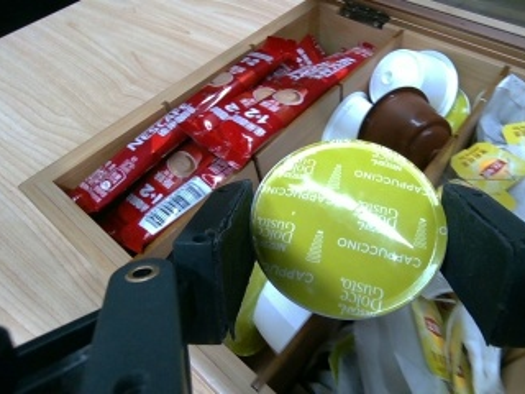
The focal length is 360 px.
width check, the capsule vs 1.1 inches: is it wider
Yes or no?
Yes.
